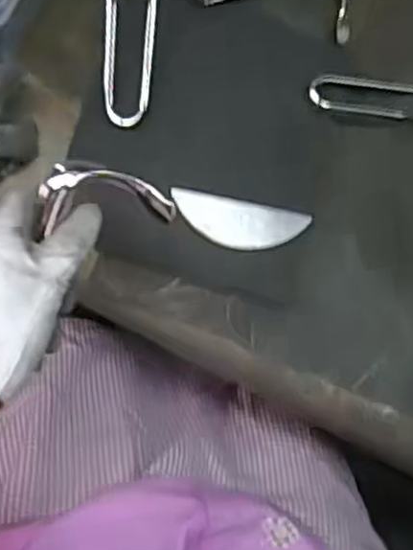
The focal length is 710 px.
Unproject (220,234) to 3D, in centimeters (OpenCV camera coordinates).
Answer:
(1.0, -2.8, 50.7)

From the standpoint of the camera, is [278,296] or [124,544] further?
[278,296]

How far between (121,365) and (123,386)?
0.032 m

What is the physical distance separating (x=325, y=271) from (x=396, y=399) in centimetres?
11.0

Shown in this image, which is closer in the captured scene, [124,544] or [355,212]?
[124,544]

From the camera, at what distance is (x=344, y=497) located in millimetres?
609

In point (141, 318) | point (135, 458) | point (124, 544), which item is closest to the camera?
point (124, 544)

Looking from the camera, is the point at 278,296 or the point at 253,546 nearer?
the point at 253,546

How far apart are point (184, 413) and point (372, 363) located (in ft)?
0.612

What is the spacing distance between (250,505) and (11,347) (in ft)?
0.710

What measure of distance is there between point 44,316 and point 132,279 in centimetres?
15.4

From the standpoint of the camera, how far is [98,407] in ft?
1.976

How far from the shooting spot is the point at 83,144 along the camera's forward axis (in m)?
0.510

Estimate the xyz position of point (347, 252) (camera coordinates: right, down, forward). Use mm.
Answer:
(104, -16, 534)

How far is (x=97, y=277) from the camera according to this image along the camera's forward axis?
1.662 feet

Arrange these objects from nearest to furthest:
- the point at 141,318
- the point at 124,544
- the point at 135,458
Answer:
the point at 124,544 < the point at 141,318 < the point at 135,458

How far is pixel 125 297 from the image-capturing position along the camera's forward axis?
19.86 inches

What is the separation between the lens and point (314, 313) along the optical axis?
524 millimetres

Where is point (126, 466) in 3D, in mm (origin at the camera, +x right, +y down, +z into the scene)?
(-64, 152, 550)

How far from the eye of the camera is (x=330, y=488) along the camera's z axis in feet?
1.995

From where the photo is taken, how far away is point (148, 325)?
508 millimetres

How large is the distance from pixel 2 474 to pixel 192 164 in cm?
27.7

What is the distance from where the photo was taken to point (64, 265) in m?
0.355
